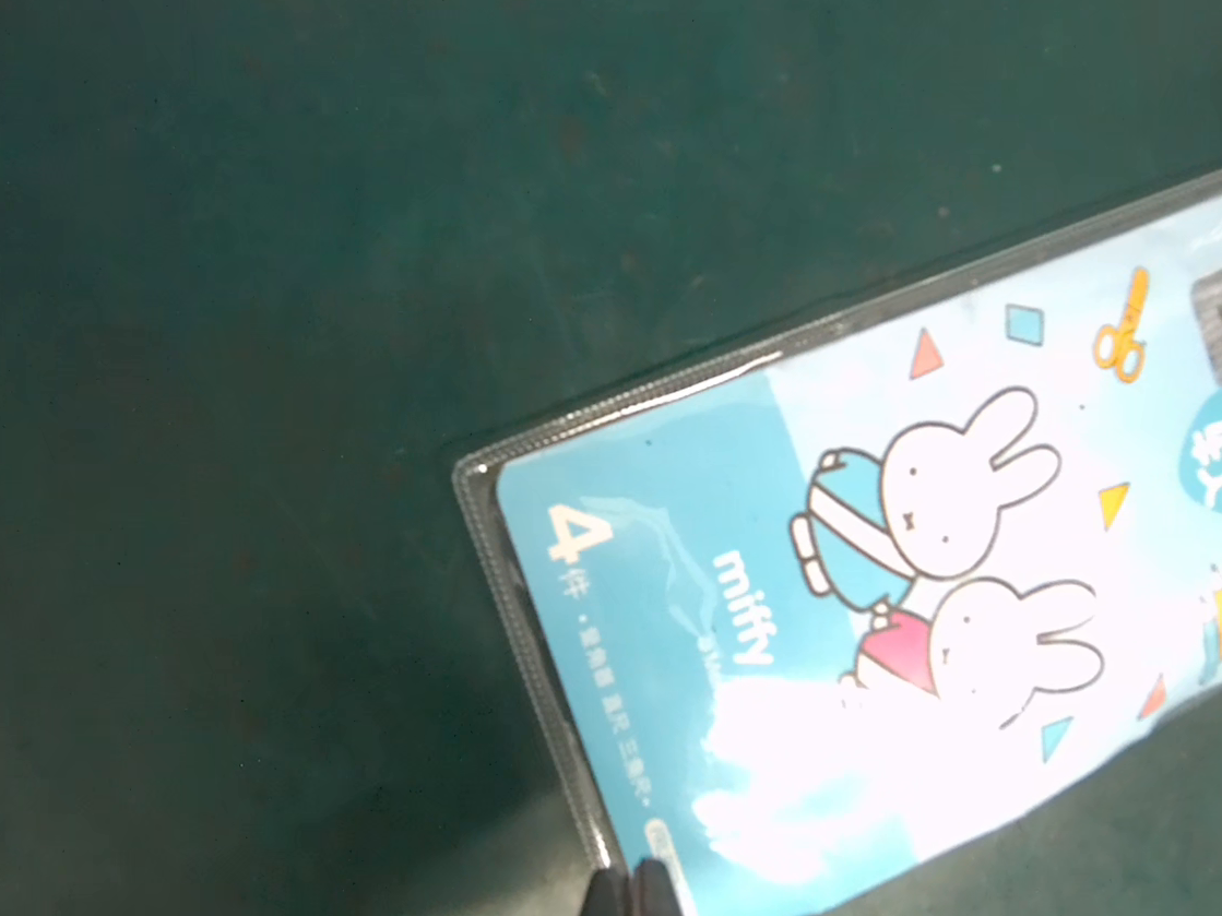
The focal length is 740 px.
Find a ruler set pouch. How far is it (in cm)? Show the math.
Pixel: (878, 568)
Endpoints: (982, 260), (1169, 711)
Size in pixels = sqrt((1169 - 982)^2 + (711 - 260)^2) = 488 px
Physical size ≈ 8.1 cm
Distance = focal length * physical size / size in pixels = 740 * 8.1 / 488 = 12.3 cm
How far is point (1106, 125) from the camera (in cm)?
12.4
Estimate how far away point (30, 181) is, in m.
0.088
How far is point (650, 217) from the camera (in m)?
0.107
